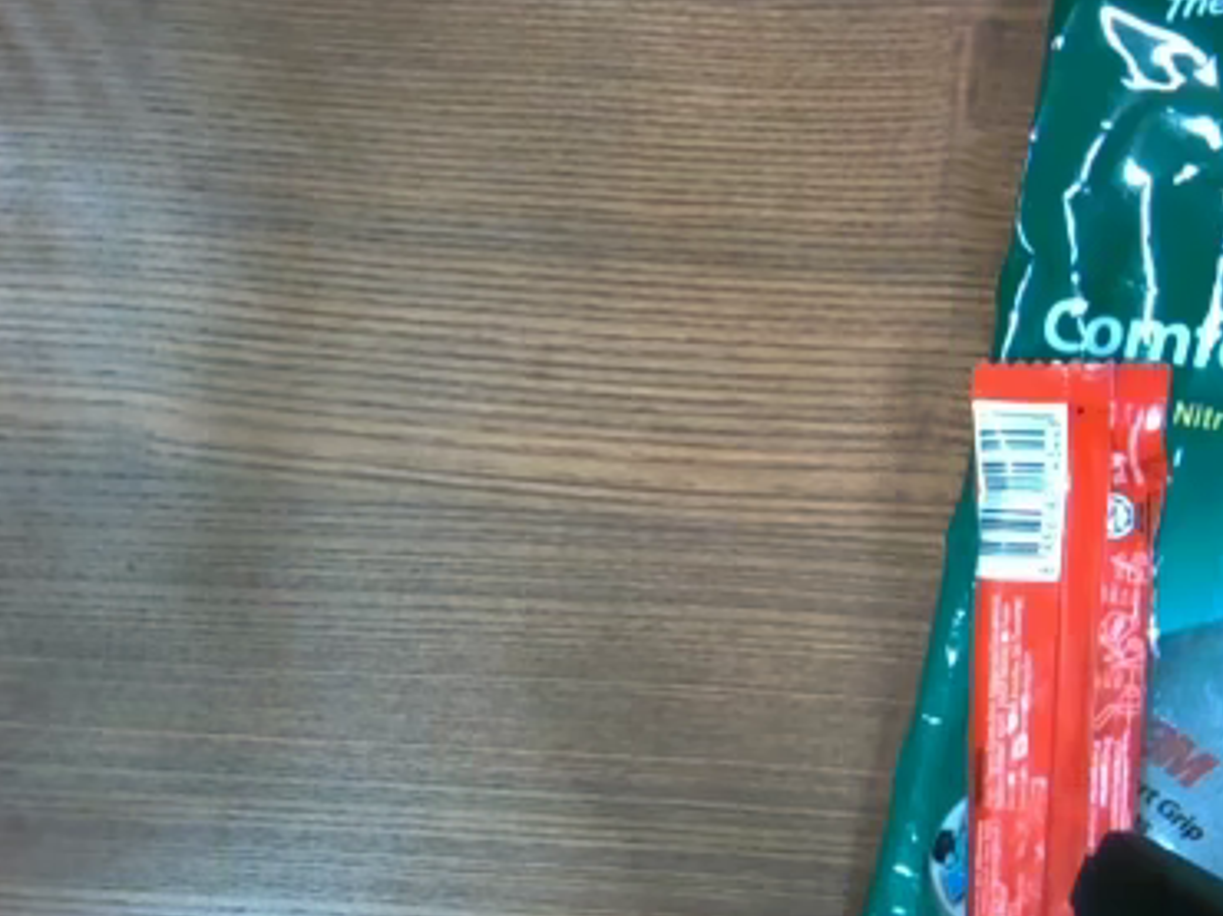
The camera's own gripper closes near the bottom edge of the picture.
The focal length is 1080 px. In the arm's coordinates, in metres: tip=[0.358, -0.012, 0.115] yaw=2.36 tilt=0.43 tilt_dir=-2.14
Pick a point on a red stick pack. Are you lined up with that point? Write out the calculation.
Red stick pack: at (1065, 415)
Where the gripper would land: (581, 663)
Offset right in the picture ≈ 0.086 m
Offset up in the picture ≈ 0.051 m
Picture right, in the arm's axes = (cos(yaw), sin(yaw)) = (cos(2.36), sin(2.36)) = (-0.710, 0.704)
Picture up, in the arm's axes = (-sin(yaw), cos(yaw)) = (-0.704, -0.710)
Move = offset right × picture right + offset up × picture up = 0.086 × (-0.710, 0.704) + 0.051 × (-0.704, -0.710) = (-0.097, 0.024) m
New position = tip + move = (0.358, -0.012) + (-0.097, 0.024) = (0.261, 0.012) m
Length of the move = √((-0.097)² + 0.024²) = 0.100 m
Lined up (within 0.02 m)? 0.100 ≥ 0.02, so no
